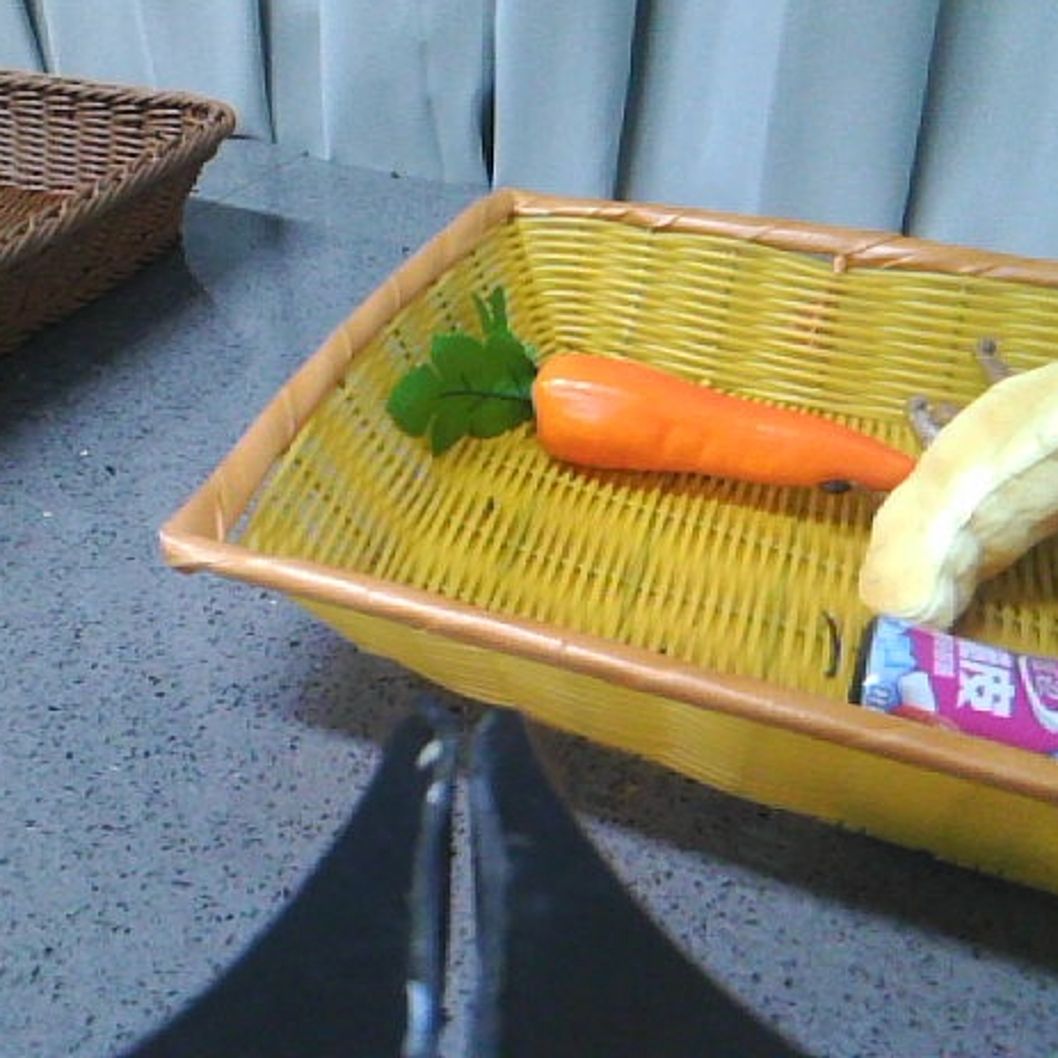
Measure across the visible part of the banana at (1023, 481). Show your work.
Real size: about 4.9 cm
Endpoints: (970, 406), (1056, 527)
Size in pixels = sqrt((1056 - 970)^2 + (527 - 406)^2) = 148 px
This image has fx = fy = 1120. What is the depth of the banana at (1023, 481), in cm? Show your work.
Distance from the camera = focal length * real size / size in pixels = 1120 * 4.9 / 148 = 37.1 cm
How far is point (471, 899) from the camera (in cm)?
9.9
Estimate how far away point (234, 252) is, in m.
0.607
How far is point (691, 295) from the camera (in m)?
0.480
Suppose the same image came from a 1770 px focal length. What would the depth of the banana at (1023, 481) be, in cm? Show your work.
Distance from the camera = focal length * real size / size in pixels = 1770 * 4.9 / 148 = 58.6 cm
